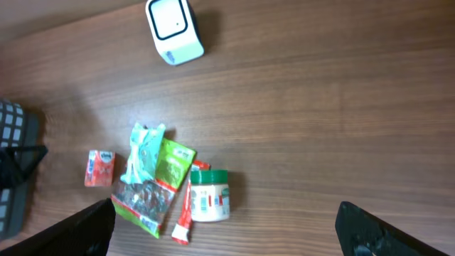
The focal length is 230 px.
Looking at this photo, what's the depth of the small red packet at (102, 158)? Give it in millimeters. 480 mm
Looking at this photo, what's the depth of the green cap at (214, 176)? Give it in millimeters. 377 mm
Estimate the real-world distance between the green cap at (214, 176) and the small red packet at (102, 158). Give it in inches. 10.3 in
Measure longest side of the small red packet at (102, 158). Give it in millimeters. 71 mm
